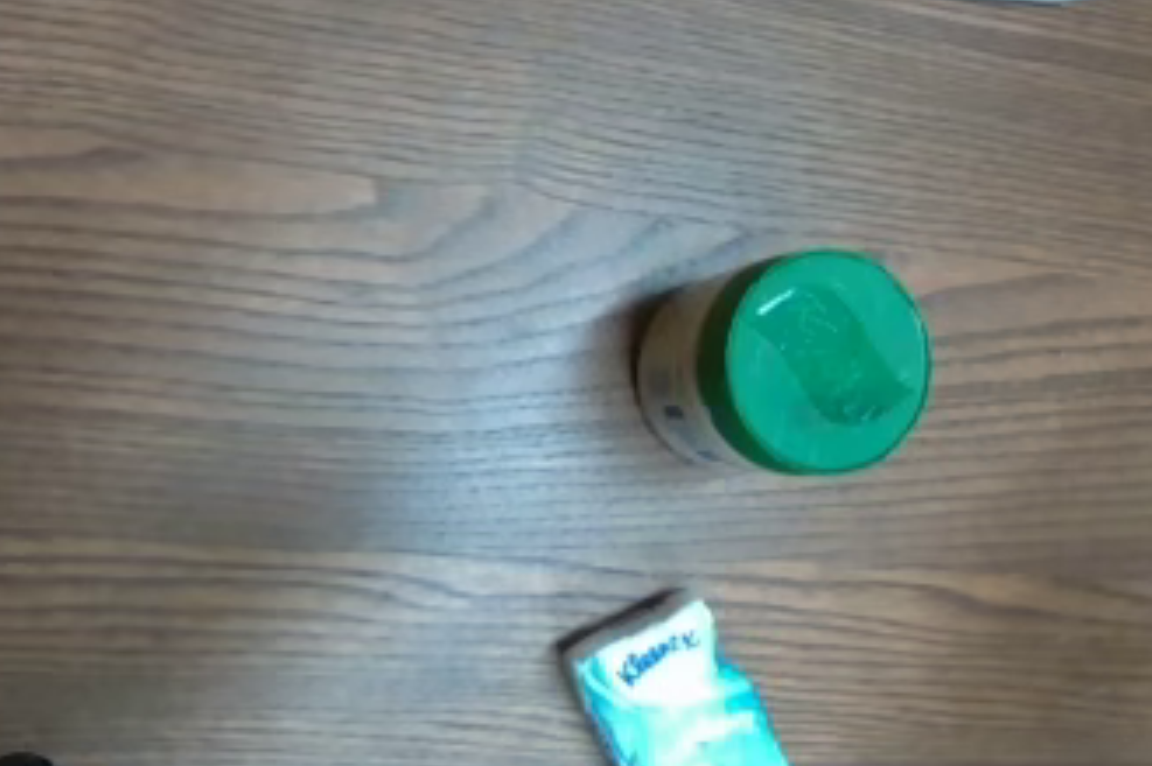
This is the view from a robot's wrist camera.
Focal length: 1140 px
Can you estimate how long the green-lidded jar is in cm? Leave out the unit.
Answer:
9.3
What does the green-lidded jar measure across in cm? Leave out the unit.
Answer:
6.0
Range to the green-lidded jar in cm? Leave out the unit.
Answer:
32.1
